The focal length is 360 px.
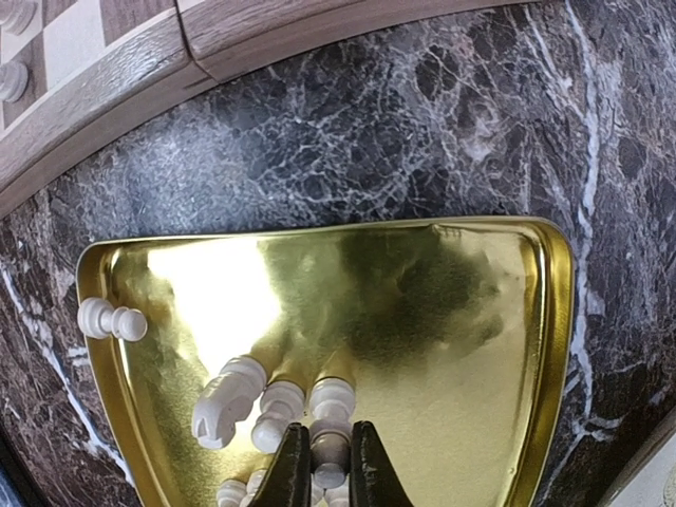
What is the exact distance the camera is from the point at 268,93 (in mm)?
114

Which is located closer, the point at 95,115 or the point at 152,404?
the point at 95,115

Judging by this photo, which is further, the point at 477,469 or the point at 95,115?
the point at 477,469

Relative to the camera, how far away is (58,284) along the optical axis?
13.3 centimetres

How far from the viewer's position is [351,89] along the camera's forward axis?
0.11m

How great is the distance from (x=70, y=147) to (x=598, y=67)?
201 millimetres

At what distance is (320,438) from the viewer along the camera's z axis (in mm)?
81

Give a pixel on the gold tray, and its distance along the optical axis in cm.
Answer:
(444, 317), 11.5 cm

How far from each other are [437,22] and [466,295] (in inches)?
3.72

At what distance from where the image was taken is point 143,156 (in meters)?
0.12

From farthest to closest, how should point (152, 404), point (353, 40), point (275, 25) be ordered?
point (152, 404), point (353, 40), point (275, 25)

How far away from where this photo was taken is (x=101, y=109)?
9.5cm

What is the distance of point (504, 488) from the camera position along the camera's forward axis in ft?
0.41

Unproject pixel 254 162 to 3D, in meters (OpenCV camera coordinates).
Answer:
(-0.025, -0.031, 0.117)

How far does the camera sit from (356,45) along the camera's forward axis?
10.8cm

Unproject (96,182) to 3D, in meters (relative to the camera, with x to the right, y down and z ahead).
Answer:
(-0.094, -0.029, 0.124)

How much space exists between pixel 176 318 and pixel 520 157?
0.14m

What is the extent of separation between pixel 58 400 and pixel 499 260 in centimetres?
21.5
